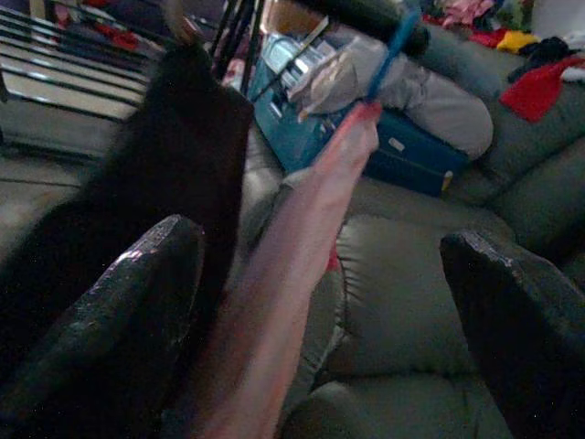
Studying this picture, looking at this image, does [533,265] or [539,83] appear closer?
[533,265]

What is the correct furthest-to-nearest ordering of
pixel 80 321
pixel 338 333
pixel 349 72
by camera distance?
1. pixel 349 72
2. pixel 338 333
3. pixel 80 321

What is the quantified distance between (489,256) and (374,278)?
502 millimetres

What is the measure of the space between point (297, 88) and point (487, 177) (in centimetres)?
56.4

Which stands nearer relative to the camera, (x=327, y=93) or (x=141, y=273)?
(x=141, y=273)

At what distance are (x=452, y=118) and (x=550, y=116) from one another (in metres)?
0.266

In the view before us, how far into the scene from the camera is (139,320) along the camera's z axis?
0.065 m

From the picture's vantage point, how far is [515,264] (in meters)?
0.072

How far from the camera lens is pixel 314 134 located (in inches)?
34.18

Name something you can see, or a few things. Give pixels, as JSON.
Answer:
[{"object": "pink garment", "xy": [302, 238]}]

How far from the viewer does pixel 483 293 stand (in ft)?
0.262

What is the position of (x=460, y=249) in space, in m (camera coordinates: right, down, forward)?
(0.039, 0.008, 0.087)

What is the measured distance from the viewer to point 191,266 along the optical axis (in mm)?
90

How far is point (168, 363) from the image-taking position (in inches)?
3.08

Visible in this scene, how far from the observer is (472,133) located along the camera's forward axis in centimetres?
93.2

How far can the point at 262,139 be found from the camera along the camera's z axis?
110.3cm

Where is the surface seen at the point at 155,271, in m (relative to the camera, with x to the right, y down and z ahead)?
(-0.026, 0.011, 0.072)
